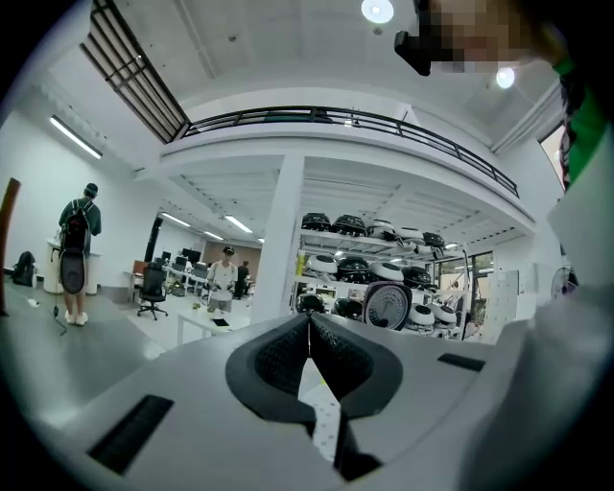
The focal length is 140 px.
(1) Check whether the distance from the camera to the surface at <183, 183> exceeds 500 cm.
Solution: No
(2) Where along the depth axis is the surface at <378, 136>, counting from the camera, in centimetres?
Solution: 127.8 cm
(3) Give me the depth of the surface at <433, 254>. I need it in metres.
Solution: 1.185 m
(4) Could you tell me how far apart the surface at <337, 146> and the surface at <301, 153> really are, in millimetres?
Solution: 397 mm
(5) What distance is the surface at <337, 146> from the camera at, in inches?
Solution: 54.0 in
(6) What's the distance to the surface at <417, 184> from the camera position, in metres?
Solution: 1.468 m
